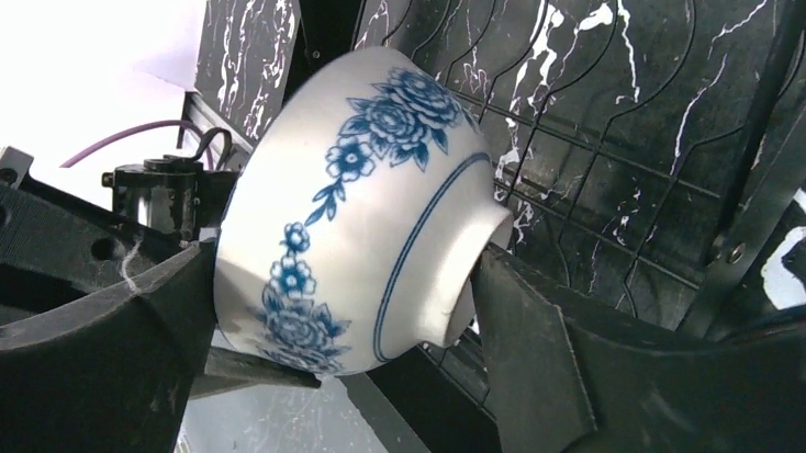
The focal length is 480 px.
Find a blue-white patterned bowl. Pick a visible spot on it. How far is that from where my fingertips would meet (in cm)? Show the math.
Where the fingertips would meet: pixel (347, 251), depth ≈ 14.9 cm
Blue-white patterned bowl: pixel (364, 219), depth ≈ 11.9 cm
Ahead = object depth - fingertip depth = 11.9 - 14.9 = -3.0 cm
Right of the fingertips ≈ 0.6 cm
Down from the fingertips ≈ -1.1 cm
Distance = √(ahead² + right² + down²) = √((-3.0)² + 0.6² + (-1.1)²) = 3.3 cm
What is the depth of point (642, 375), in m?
0.061
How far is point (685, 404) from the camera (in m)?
0.054
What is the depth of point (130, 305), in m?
0.092
